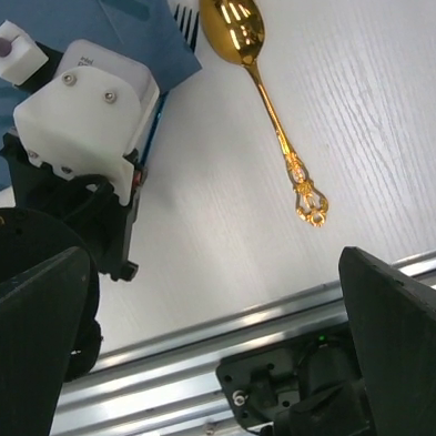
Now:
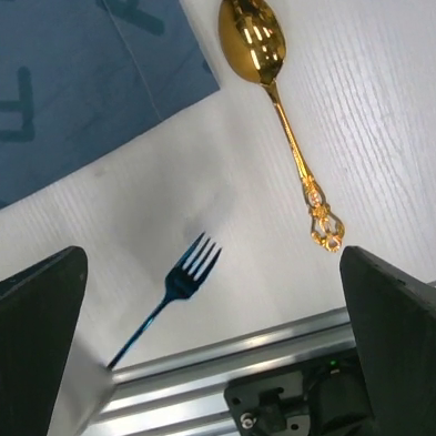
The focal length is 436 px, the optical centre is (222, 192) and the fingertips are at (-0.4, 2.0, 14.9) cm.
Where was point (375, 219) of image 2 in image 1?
[358, 193]
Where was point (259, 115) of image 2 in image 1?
[241, 95]
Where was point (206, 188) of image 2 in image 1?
[193, 167]
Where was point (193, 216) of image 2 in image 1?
[181, 195]
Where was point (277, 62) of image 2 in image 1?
[257, 42]
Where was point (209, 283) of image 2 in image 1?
[197, 259]
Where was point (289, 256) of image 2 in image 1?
[275, 232]
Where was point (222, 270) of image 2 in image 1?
[209, 245]
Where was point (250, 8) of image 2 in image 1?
out of view
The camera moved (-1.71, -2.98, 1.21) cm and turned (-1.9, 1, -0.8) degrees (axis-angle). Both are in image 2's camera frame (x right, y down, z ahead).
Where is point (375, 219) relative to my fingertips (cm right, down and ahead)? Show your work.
In image 1: (358, 193)
Lens distortion: small
Without the rotation = (358, 193) rotated by (1.9, -1, 0.8) degrees = (350, 180)
Disparity in y = 180 - 219 = -39 px
Pixels from centre = 180 - 192 = -12 px
Depth = (focal length * move down - pixels from centre * move ahead) / disparity = (436 * (-2.98) - (-12) * 1.21) / (-39) = (-1299.28 - (-14.52)) / (-39) = -1284.76 / (-39) = 32.9 cm
Right of the camera = (x - centre x) * depth / focal length = (375 - 222) * 32.9 / 436 = 11.5 cm
Down from the camera = (y - centre y) * depth / focal length = (219 - 192) * 32.9 / 436 = 2.0 cm
Offset = (right, down, depth) - fingertips = (11.5, 2.0, 32.9) - (-0.4, 2.0, 14.9) = (11.9, 0.0, 18.0) cm
Would the fingertips close on that exact spot? no
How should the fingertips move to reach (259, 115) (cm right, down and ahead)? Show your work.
In image 1: (241, 95)
Lens distortion: small
Without the rotation = (241, 95) rotated by (1.9, -1, 0.8) degrees = (235, 80)
Disparity in y = 80 - 115 = -35 px
Pixels from centre = 80 - 192 = -112 px
Depth = (focal length * move down - pixels from centre * move ahead) / disparity = (436 * (-2.98) - (-112) * 1.21) / (-35) = (-1299.28 - (-135.52)) / (-35) = -1163.76 / (-35) = 33.3 cm
Right of the camera = (x - centre x) * depth / focal length = (259 - 222) * 33.3 / 436 = 2.8 cm
Down from the camera = (y - centre y) * depth / focal length = (115 - 192) * 33.3 / 436 = -5.9 cm
Offset = (right, down, depth) - fingertips = (2.8, -5.9, 33.3) - (-0.4, 2.0, 14.9) = (3.2, -7.9, 18.4) cm
Would the fingertips close on that exact spot? no
